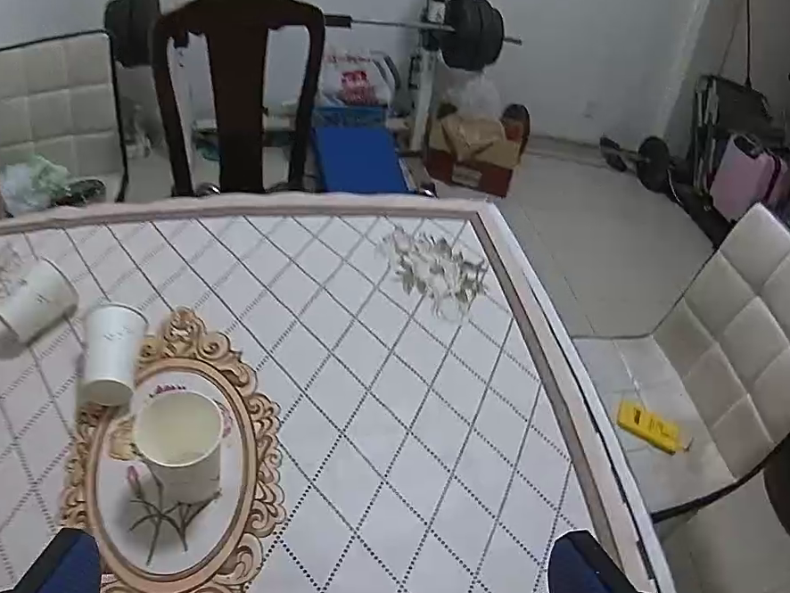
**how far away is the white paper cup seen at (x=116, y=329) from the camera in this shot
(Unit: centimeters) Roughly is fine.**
52 cm.

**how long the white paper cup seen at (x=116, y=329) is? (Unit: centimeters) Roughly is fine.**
10 cm.

